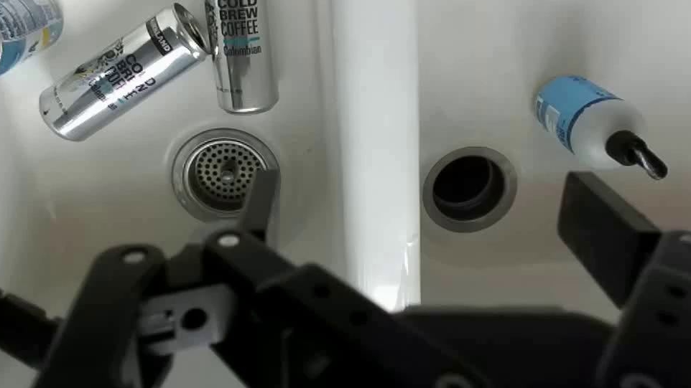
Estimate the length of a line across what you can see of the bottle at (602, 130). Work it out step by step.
Physical span ~ 6.4 cm
Edge pixels: (578, 157), (628, 104)
Span in the image = sqrt((628 - 578)**2 + (157 - 104)**2) = 73 px
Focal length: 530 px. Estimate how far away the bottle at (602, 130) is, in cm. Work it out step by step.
Distance from the camera = focal length * physical span / span in the image = 530 * 6.4 / 73 = 46.5 cm
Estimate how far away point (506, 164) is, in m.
0.622
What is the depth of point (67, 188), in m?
0.580
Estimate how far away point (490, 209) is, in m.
0.648
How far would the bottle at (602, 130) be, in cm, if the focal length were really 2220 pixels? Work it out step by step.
Distance from the camera = focal length * physical span / span in the image = 2220 * 6.4 / 73 = 194.6 cm
